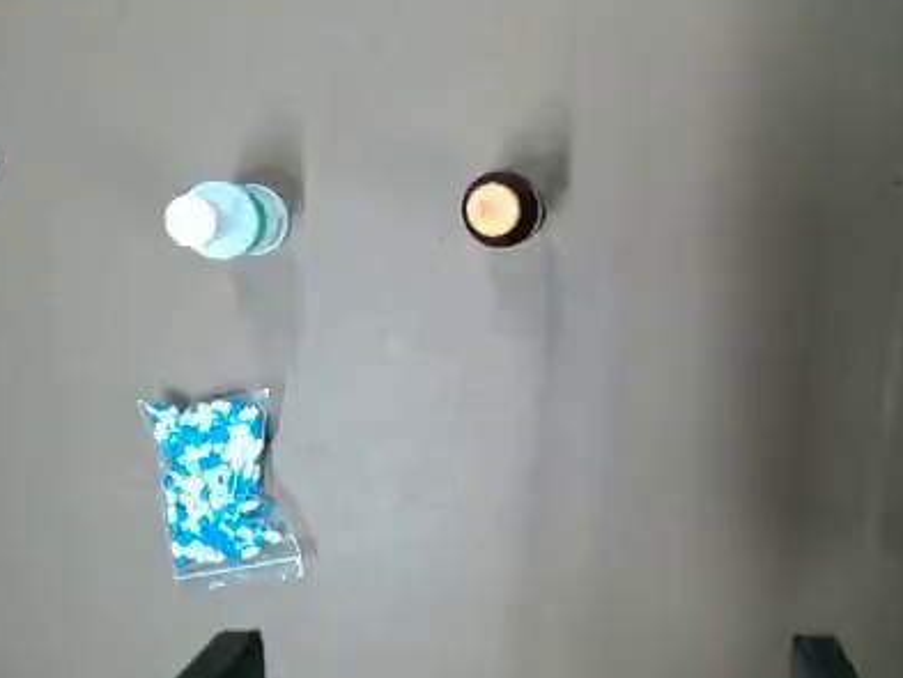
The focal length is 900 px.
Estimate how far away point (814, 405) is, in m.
0.603
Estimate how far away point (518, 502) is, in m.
0.618
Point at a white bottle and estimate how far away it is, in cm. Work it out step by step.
Pixel: (221, 219)
Edge pixels: (226, 182), (226, 258)
Size in pixels = 258 - 182 = 76 px
Actual size: about 4.4 cm
Depth = focal length * actual size / size in pixels = 900 * 4.4 / 76 = 52.1 cm
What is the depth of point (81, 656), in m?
0.643
